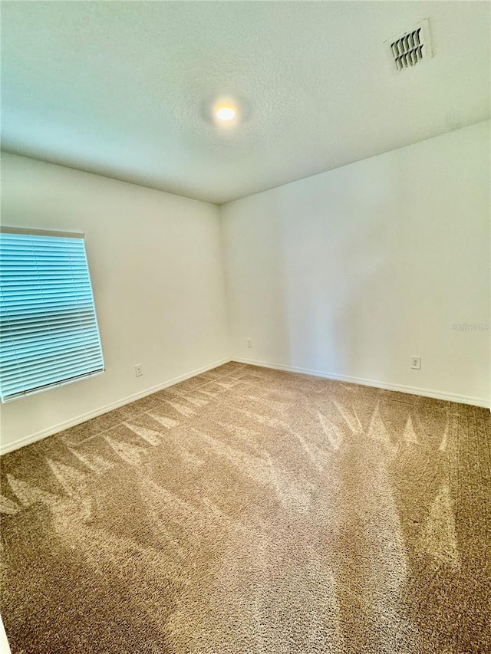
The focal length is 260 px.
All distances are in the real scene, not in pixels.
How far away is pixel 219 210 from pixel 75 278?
2.20 metres

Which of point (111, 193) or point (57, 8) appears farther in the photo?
point (111, 193)

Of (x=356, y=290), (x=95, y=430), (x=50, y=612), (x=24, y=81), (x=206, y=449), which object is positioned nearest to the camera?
(x=50, y=612)

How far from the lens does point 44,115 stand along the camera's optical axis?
65.2 inches

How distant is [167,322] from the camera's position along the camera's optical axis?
3252 mm

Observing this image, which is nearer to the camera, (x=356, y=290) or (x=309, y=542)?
(x=309, y=542)

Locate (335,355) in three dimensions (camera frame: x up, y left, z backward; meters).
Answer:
(-0.34, -1.07, -3.13)

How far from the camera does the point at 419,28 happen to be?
1.23 m

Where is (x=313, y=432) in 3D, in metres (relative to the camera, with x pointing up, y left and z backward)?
(-0.86, -0.55, -2.15)

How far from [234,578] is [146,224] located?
3.10 m

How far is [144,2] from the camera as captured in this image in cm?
105

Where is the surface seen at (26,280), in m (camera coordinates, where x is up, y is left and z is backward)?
(0.39, 1.83, -2.21)

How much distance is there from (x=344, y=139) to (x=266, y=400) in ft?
8.07

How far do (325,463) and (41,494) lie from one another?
1.86 metres

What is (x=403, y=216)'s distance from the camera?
246 cm

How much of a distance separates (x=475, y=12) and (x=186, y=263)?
2.94 m

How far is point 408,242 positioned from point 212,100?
2026mm

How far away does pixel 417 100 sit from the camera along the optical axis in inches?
68.6

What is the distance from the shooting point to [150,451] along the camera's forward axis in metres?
2.05

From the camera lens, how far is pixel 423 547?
120 centimetres

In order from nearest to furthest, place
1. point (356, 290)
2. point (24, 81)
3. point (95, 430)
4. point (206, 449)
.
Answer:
point (24, 81), point (206, 449), point (95, 430), point (356, 290)

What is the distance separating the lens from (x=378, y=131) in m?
2.08

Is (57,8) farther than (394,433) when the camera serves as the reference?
No
